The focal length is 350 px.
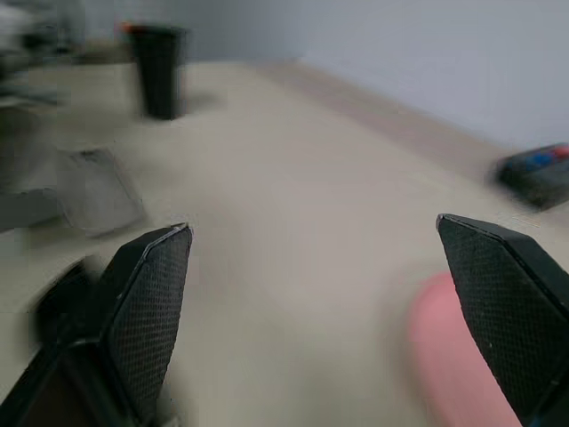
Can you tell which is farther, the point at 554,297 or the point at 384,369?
the point at 384,369

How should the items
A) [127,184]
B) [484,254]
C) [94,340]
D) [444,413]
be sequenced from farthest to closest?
1. [127,184]
2. [444,413]
3. [484,254]
4. [94,340]

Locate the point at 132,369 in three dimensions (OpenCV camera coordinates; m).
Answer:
(-0.027, 0.029, 0.062)

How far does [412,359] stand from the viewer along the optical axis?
9.12 inches

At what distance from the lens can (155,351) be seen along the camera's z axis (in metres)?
0.072

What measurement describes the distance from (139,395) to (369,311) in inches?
8.88

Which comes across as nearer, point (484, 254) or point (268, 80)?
point (484, 254)

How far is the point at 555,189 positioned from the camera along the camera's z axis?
0.431 meters

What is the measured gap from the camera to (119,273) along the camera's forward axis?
67 mm

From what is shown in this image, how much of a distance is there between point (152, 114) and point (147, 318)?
0.499 m

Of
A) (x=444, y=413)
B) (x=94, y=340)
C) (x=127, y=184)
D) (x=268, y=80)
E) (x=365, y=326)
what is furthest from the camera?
(x=268, y=80)

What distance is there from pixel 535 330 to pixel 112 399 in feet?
0.248

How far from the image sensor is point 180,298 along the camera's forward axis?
0.295 ft

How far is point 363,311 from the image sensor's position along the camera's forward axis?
26.5 cm

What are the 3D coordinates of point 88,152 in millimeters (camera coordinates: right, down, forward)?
(-222, -66, 402)

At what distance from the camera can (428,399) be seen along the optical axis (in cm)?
20.9

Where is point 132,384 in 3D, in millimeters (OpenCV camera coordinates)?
(-27, 31, 62)

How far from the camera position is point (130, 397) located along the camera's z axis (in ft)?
0.202

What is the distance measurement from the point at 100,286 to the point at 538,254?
0.084m

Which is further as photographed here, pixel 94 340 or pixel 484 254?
pixel 484 254

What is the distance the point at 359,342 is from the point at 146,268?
0.205 metres

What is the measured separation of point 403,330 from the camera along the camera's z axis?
0.252m

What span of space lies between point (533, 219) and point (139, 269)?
472 millimetres
